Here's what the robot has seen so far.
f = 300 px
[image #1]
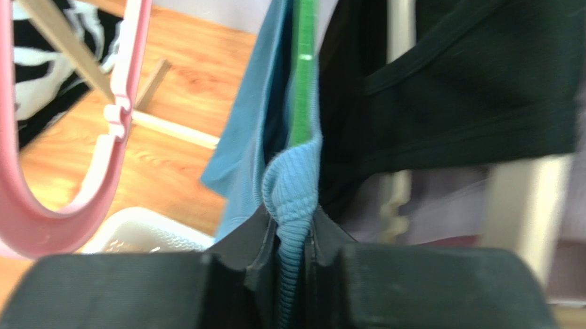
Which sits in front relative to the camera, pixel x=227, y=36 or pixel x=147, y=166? Pixel x=147, y=166.
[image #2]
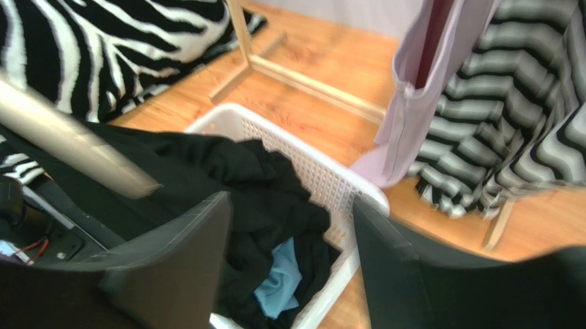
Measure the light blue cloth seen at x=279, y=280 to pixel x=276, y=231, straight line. Approximately 6.1 cm.
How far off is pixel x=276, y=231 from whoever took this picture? Approximately 36.3 cm.
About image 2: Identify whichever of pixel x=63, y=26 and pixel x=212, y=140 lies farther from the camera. Pixel x=63, y=26.
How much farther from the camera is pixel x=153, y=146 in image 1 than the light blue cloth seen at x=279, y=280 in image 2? 17.3 cm.
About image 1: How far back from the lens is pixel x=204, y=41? Approximately 63.1 cm.
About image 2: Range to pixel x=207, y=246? Approximately 11.5 cm.
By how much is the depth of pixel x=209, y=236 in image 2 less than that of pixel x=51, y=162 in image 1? 39.2 cm.
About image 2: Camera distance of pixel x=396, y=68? Approximately 27.9 cm.
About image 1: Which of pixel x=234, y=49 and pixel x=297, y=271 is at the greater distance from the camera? Pixel x=234, y=49.
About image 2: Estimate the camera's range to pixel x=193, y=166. Approximately 35.2 cm.
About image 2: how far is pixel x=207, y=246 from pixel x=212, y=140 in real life Approximately 26.5 cm.
